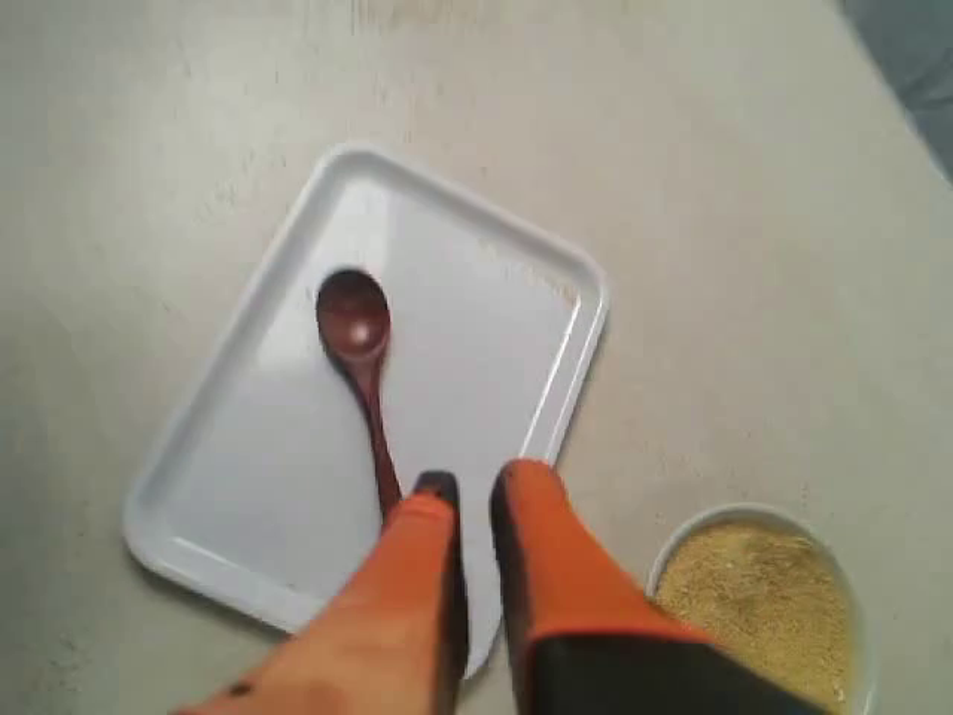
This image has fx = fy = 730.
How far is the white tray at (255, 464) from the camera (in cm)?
39.6
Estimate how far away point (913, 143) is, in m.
0.557
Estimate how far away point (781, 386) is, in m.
0.466
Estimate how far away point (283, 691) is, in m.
0.063
